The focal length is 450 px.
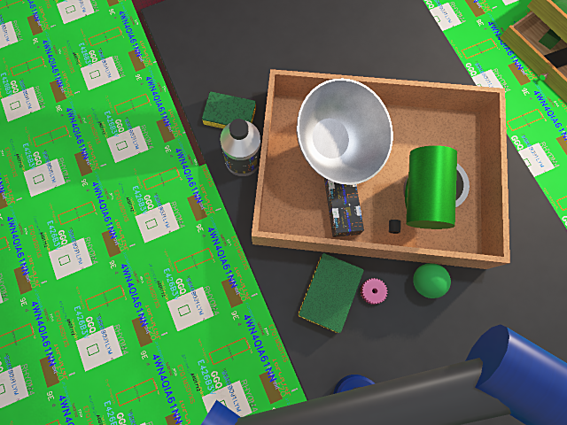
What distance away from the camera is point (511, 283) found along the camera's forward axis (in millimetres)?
782

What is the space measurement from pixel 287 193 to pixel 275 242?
0.11 meters

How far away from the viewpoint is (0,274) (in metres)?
1.64

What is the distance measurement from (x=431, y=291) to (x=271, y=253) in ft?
0.87

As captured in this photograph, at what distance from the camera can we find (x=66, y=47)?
189.8 cm

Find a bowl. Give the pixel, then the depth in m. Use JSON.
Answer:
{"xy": [344, 131], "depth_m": 0.785}

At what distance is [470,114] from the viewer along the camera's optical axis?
85.5 cm

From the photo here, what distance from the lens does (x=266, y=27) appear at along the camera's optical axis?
0.89 metres

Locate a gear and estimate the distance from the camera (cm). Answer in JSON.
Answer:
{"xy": [377, 289], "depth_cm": 75.2}

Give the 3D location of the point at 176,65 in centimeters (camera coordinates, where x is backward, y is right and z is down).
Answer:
(-86.2, -21.0, -28.8)

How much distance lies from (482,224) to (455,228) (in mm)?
45

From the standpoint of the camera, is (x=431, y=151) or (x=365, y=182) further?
(x=365, y=182)

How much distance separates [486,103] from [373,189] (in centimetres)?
25.3

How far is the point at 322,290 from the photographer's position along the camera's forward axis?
2.429ft

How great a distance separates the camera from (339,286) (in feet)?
2.44

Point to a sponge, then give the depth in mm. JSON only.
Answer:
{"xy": [227, 110], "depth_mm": 815}

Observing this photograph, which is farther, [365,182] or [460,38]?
[460,38]

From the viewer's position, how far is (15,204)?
1.72m

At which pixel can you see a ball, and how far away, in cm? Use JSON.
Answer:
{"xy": [431, 281], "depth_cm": 72.2}

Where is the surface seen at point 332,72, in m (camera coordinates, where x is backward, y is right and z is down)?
(-0.870, 0.094, -0.271)

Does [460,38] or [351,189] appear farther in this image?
[460,38]
